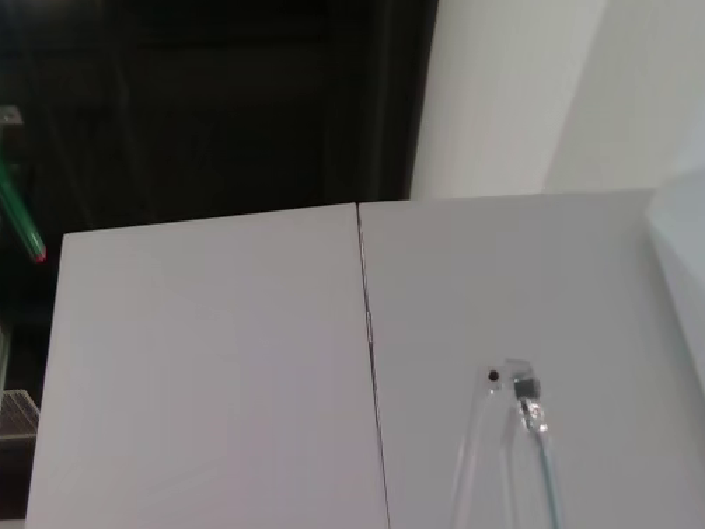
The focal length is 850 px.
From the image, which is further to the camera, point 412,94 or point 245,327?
point 412,94

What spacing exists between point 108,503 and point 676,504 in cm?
57.6

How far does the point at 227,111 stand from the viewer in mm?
3220

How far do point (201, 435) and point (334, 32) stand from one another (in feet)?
7.125

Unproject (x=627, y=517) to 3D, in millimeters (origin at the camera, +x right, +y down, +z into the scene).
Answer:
(266, 245, 843)

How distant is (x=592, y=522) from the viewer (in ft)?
2.767

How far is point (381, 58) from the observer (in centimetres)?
227.5

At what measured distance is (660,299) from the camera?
0.950 meters

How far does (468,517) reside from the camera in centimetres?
85.4

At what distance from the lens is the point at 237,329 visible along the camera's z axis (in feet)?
3.200

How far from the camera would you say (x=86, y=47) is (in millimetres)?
2996

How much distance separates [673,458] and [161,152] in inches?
111.63

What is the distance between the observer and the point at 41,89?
316.1cm

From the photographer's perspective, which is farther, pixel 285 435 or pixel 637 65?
pixel 637 65

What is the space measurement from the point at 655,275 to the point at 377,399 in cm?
34.0

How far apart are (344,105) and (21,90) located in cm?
121.9

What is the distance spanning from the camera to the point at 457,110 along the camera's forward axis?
6.896ft

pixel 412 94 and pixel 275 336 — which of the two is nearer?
pixel 275 336

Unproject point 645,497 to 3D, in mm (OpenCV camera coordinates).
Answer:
(286, 228, 851)

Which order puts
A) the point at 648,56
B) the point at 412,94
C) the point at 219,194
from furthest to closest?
the point at 219,194 → the point at 412,94 → the point at 648,56

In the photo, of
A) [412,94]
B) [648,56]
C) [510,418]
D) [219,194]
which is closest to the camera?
[510,418]

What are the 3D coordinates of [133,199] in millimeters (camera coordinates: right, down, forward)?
(-945, -279, 3643)

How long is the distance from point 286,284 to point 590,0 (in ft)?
2.251
